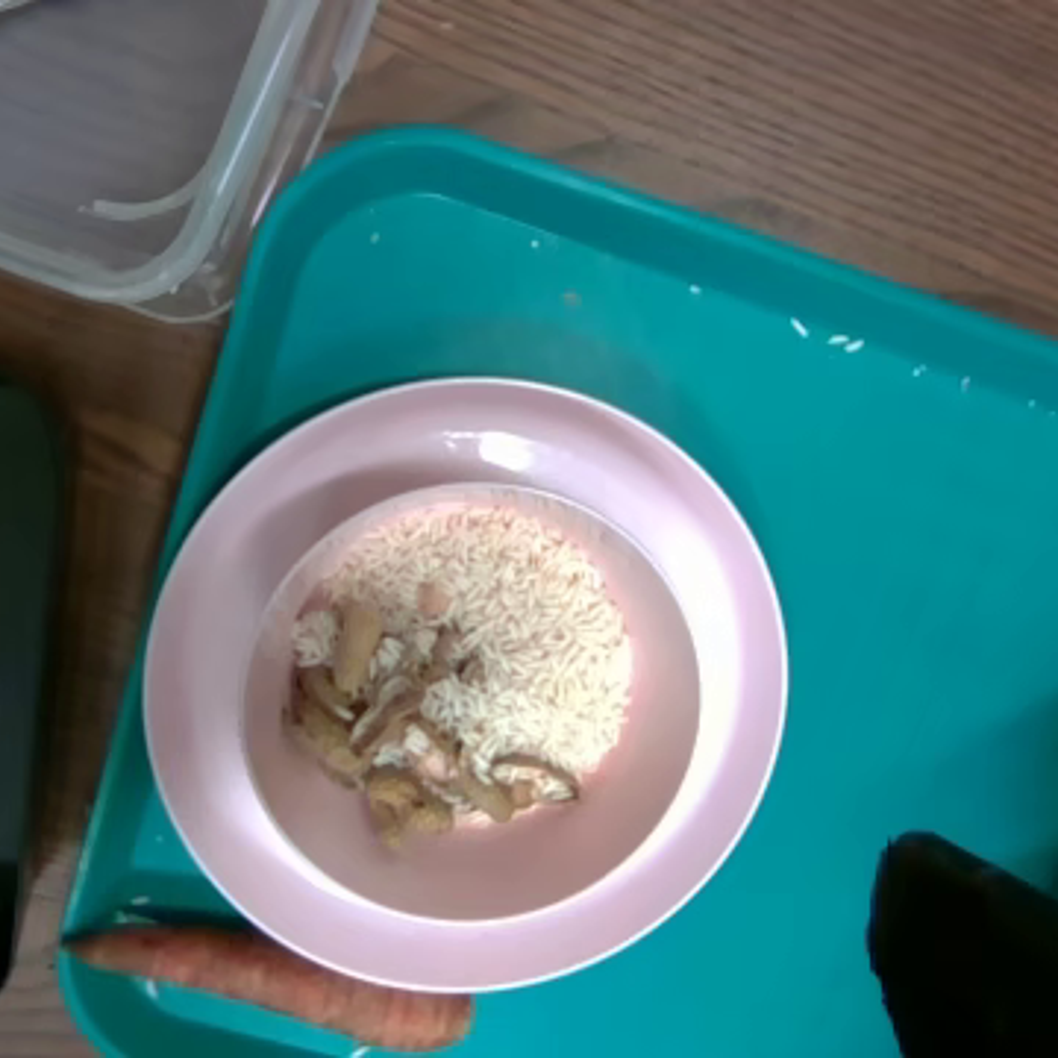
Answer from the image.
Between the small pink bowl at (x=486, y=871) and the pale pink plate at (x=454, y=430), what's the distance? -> 126 millimeters
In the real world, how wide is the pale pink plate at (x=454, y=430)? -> 187 millimeters
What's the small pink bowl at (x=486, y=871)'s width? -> 128 millimeters
